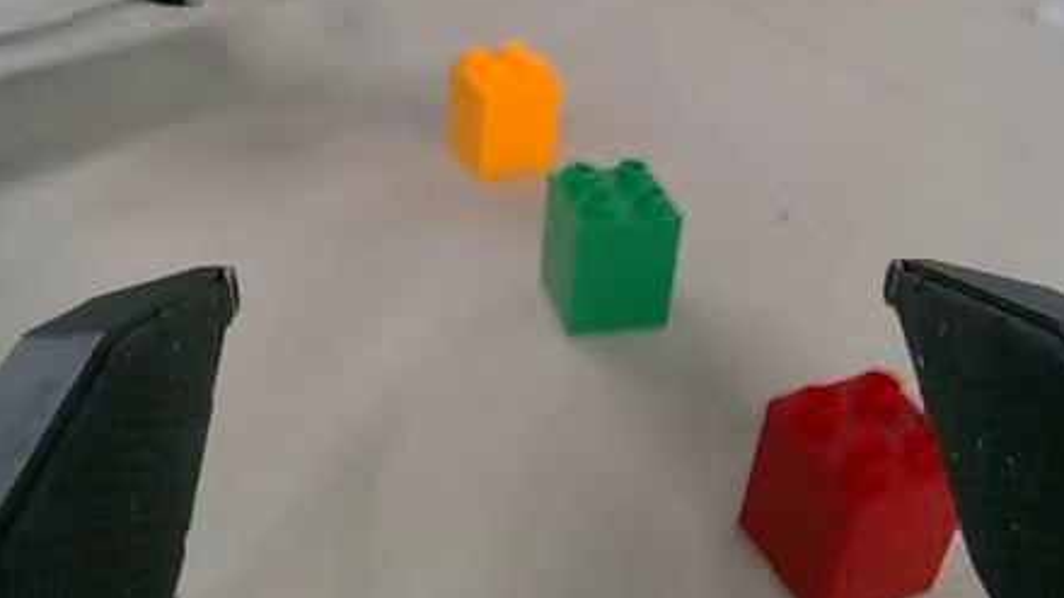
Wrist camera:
Between the red cube at (852, 512) and the orange-yellow cube at (506, 88), which has the smaller pixel column number, counting from the image's left edge: the orange-yellow cube at (506, 88) or the red cube at (852, 512)? The orange-yellow cube.
Which sideways nudge to the red cube at (852, 512) is the risky one with the orange-yellow cube at (506, 88) nearby, left or right from the camera's view? Left.
Suppose a laser rangefinder on the camera measures both. Which reflection returns sooner, the orange-yellow cube at (506, 88) or the red cube at (852, 512)? The red cube.
First claim: the red cube at (852, 512) is closer to the camera than the orange-yellow cube at (506, 88). Second claim: the orange-yellow cube at (506, 88) is closer to the camera than the red cube at (852, 512). Which should be accepted, the first claim or the second claim? The first claim.
